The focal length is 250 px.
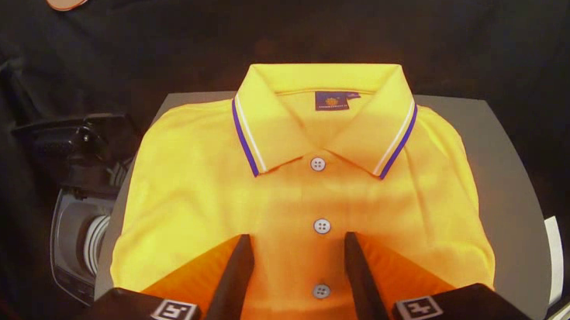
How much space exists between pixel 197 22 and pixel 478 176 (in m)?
0.623

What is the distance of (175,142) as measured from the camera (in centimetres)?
21.2

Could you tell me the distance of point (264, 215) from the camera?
0.162m

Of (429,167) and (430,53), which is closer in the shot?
(429,167)

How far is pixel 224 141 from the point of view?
210 mm

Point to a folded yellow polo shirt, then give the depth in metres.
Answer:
(299, 197), 0.168 metres

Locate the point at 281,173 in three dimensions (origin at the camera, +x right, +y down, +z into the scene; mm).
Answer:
(-2, 11, 181)

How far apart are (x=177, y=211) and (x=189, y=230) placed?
0.019 meters

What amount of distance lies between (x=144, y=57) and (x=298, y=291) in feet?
2.335

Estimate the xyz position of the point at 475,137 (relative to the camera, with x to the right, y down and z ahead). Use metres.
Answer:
(0.211, -0.025, 0.225)

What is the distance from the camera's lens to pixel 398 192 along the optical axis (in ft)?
0.532

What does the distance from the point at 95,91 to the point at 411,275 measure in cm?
97.5

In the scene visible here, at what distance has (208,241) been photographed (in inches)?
5.99

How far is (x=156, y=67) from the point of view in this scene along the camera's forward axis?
1.962 feet

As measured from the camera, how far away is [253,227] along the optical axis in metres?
0.158

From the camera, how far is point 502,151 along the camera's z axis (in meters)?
0.209

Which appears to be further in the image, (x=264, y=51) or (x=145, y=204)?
(x=264, y=51)

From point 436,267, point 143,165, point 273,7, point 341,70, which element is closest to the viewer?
point 436,267
